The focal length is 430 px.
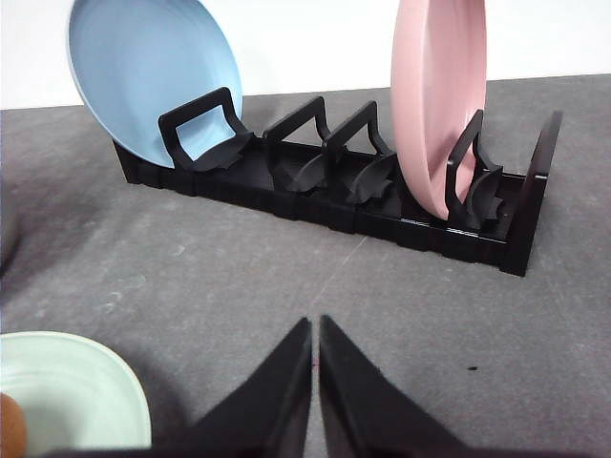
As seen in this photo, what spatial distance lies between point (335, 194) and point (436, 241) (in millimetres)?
90

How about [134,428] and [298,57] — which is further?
[298,57]

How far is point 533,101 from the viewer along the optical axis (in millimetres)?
586

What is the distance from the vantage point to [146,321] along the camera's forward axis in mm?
296

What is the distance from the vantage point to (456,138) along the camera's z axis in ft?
1.321

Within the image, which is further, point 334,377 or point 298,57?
point 298,57

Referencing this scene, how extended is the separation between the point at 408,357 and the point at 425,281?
0.070 m

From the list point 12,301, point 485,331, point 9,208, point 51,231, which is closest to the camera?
point 485,331

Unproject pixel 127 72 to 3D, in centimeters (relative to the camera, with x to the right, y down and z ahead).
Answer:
(-18.5, -15.4, 43.1)

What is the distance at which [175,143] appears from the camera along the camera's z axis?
42.8cm

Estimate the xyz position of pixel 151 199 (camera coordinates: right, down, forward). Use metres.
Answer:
(-0.165, -0.028, 0.440)

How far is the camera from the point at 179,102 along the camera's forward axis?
0.475 m

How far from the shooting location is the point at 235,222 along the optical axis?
39.2cm

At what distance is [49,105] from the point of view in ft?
2.449

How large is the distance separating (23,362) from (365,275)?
0.731ft

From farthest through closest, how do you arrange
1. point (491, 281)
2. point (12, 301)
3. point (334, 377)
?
point (12, 301) → point (491, 281) → point (334, 377)

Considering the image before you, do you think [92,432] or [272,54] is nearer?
[92,432]

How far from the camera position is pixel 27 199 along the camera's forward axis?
1.505 feet

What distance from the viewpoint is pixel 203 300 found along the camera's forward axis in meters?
0.310

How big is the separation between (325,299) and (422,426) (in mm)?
230

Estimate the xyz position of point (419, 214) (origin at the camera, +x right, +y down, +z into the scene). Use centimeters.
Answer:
(8.1, -1.0, 32.9)

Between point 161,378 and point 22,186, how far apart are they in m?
0.355

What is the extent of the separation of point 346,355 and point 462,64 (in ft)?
1.162
